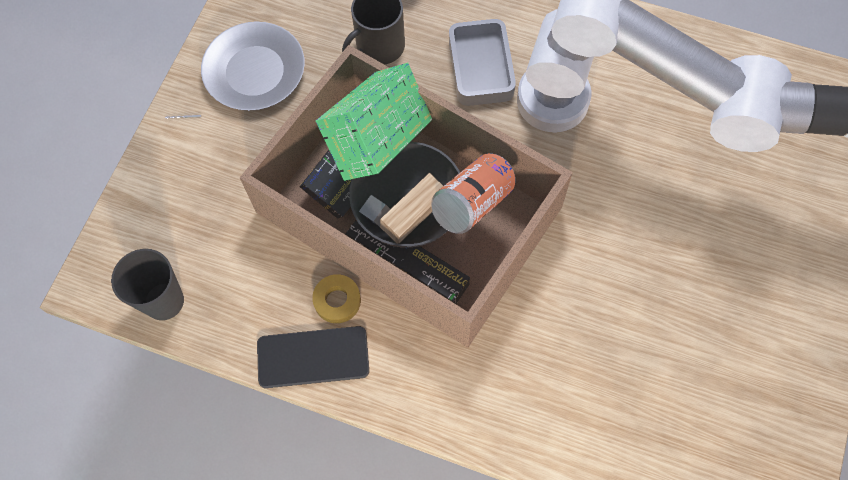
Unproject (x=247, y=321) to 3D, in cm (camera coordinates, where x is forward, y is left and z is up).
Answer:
(129.0, 25.4, -11.7)

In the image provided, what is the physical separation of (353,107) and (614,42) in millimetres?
346

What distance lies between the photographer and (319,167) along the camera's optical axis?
1314 mm

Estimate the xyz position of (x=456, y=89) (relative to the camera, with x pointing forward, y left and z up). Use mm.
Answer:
(1418, -51, 238)

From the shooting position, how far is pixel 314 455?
72.92 inches

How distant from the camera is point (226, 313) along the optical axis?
4.250 ft

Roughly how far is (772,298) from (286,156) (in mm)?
731

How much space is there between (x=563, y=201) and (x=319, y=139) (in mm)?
385

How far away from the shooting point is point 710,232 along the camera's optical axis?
1.329 metres

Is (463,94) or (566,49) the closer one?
(566,49)

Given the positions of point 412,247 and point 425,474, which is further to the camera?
point 425,474

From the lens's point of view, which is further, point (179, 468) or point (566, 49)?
point (179, 468)

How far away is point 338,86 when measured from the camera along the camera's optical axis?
1341mm

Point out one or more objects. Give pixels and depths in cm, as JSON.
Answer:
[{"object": "tray", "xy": [481, 62], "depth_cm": 144.3}, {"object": "box", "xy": [416, 264], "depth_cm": 127.7}]

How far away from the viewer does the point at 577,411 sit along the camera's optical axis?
4.047 ft

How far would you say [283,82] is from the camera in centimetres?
142.9

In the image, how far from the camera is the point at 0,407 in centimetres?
190.1

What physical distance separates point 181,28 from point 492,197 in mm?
1351
